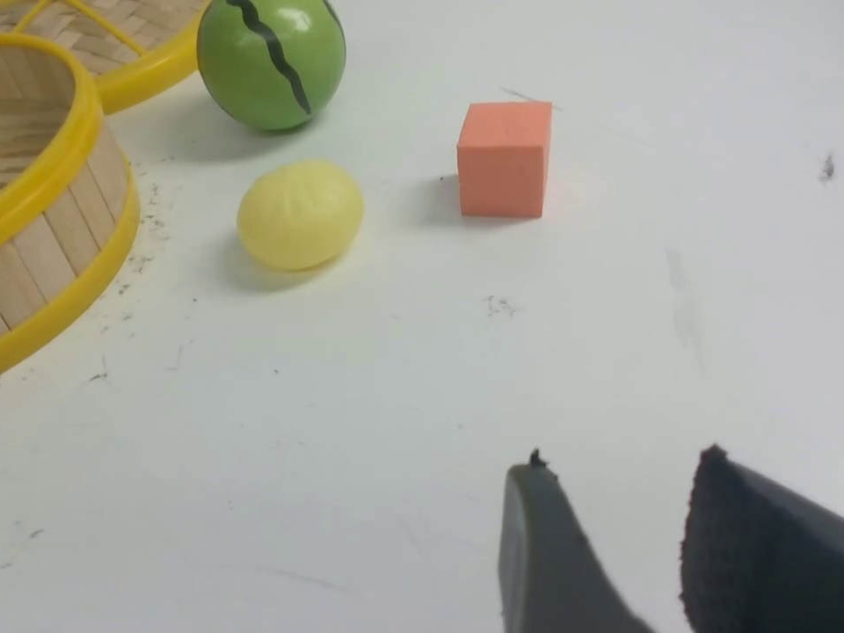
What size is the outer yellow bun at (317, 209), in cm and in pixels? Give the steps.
True size ≈ 5.1 cm
Edges: (240, 235), (361, 195)
Size in pixels = √((361 - 240)² + (235 - 195)²) = 127 px
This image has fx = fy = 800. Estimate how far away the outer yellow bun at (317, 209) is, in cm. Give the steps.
Distance = focal length × true size / size in pixels = 800 × 5.1 / 127 = 32.1 cm
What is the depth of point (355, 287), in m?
0.319
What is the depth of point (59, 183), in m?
0.315
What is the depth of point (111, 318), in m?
0.341
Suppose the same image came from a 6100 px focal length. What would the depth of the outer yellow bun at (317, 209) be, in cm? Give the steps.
Distance = focal length × true size / size in pixels = 6100 × 5.1 / 127 = 245.0 cm
